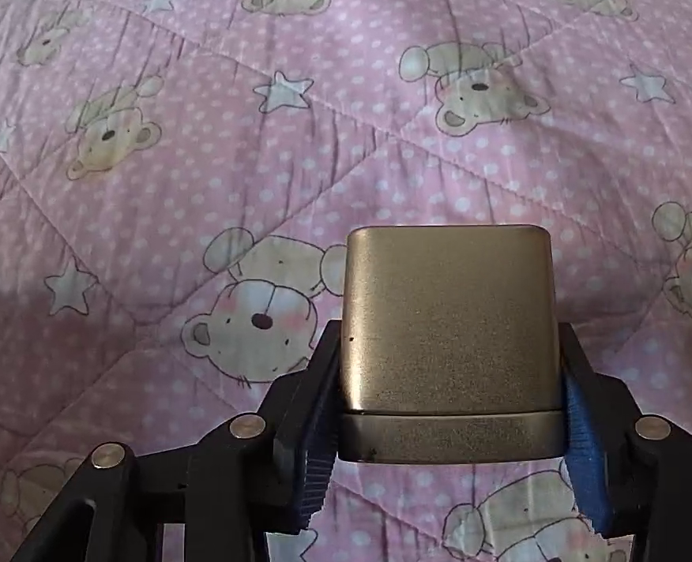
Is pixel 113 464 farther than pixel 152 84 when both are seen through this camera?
No

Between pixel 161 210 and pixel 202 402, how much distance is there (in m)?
0.080

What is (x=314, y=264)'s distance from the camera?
0.174m

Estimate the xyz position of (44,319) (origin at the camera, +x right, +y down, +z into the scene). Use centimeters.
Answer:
(-12.9, 2.1, 17.9)

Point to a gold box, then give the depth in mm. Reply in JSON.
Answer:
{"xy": [449, 315], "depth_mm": 102}

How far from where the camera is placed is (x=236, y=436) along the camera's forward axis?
8.4 centimetres

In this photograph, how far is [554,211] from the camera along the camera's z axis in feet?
0.533

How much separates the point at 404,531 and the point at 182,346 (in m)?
0.097

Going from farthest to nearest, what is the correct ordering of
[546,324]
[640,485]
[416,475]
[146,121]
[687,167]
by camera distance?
[146,121], [687,167], [416,475], [546,324], [640,485]

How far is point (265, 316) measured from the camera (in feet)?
0.555

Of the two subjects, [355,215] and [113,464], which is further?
[355,215]

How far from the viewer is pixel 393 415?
0.099m

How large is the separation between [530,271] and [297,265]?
3.69 inches

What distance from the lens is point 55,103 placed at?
228 mm

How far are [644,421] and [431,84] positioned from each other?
164 millimetres

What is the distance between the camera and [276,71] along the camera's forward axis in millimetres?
214

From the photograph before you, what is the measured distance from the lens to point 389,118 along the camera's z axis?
193 millimetres

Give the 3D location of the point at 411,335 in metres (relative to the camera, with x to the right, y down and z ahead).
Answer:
(0.014, 0.012, 0.102)
